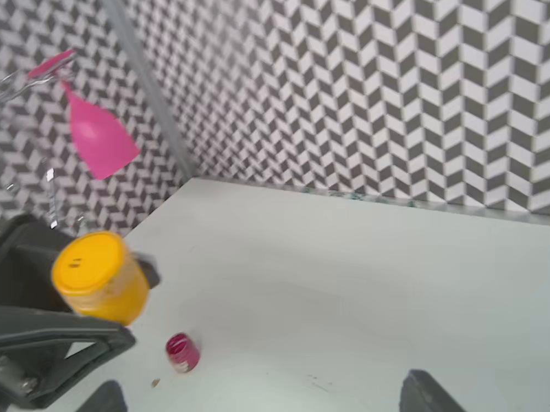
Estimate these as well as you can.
Query: Along the direction of approach, how far does the yellow jar seen at 98,276 lie ahead of the tips? Answer in millimeters.
Result: 64 mm more.
Query: Does the yellow jar seen at 98,276 lie left or right of the jaws?
Result: Left, that's it.
Query: Relative to the hand, does the magenta jar seen at 182,350 fall on the left or right?
Result: I'd say left.
Query: What's the forward offset of the magenta jar seen at 182,350 from the fingertips along the tool axis? Answer in millimeters.
Result: That'd be 245 mm.
